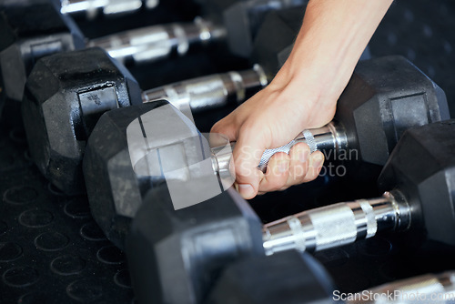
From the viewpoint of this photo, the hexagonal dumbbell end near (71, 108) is 81.0 cm away.
